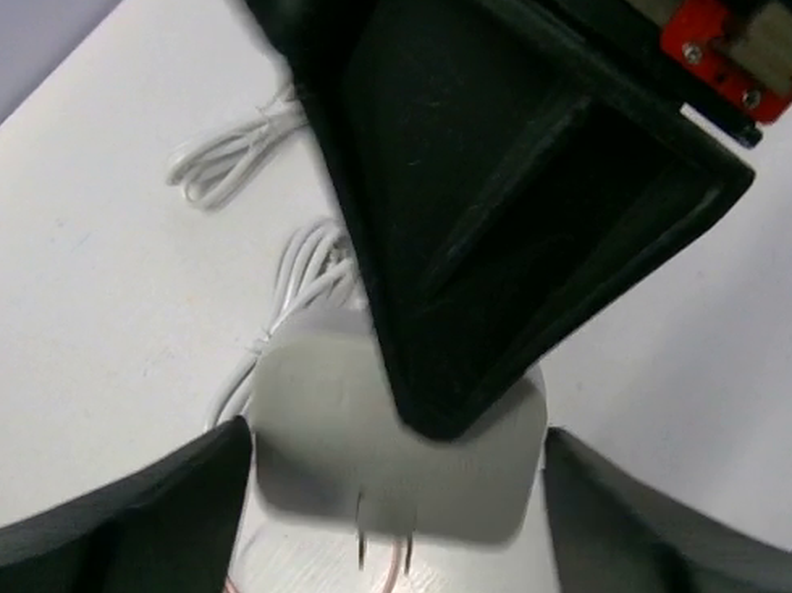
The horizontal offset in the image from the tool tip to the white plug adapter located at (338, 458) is 1.3 centimetres left.
